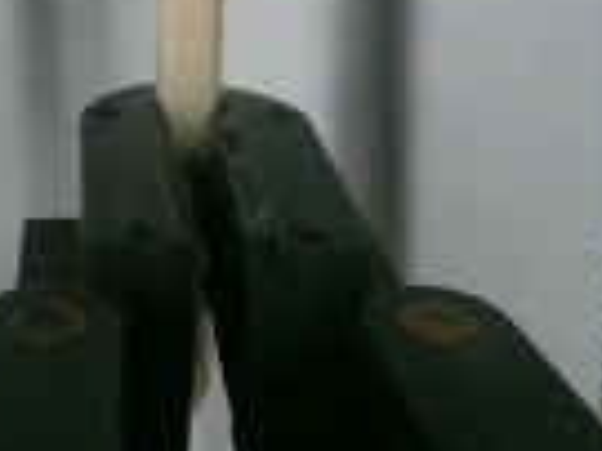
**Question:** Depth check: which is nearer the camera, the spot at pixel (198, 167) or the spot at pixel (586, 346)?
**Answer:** spot at pixel (198, 167)

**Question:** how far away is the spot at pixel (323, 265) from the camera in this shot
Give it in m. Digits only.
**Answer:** 0.075

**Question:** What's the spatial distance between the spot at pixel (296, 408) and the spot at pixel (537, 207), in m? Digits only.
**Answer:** 0.102

